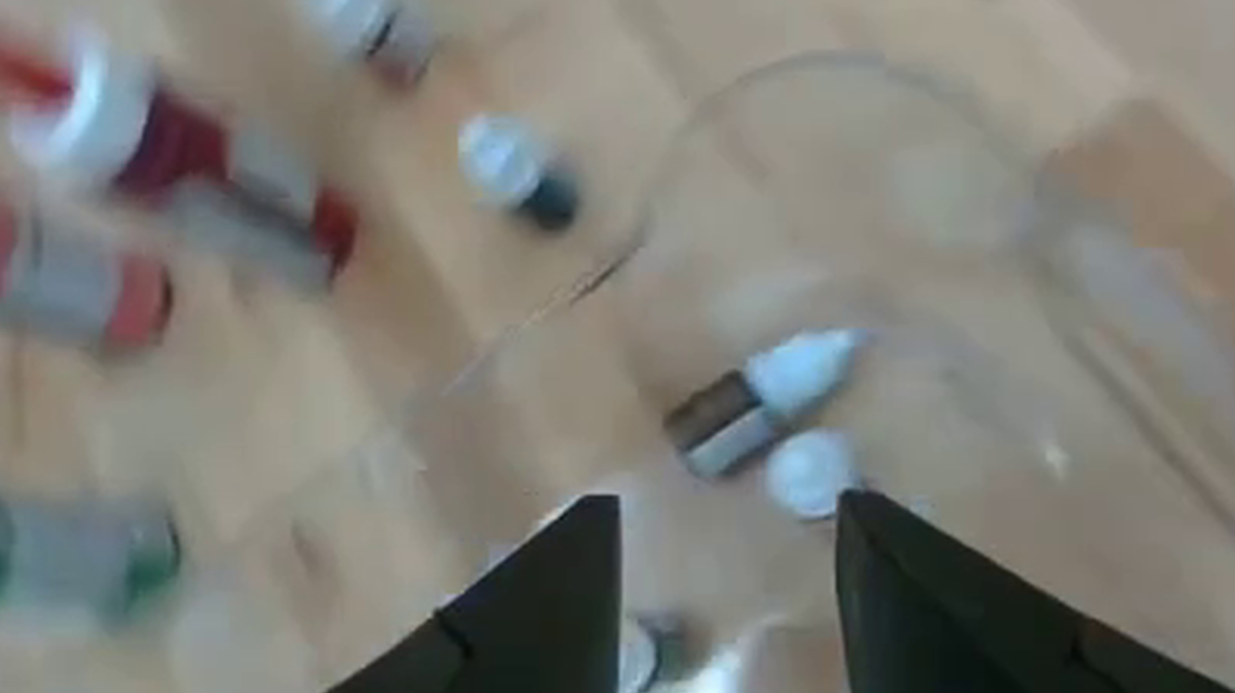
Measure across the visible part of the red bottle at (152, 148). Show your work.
Real size ≈ 2.9 cm
Edges: (129, 200), (178, 94)
Size in pixels = sqrt((178 - 129)^2 + (200 - 94)^2) = 117 px
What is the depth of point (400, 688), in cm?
6.5
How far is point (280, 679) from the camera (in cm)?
28.3
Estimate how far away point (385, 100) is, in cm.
31.9
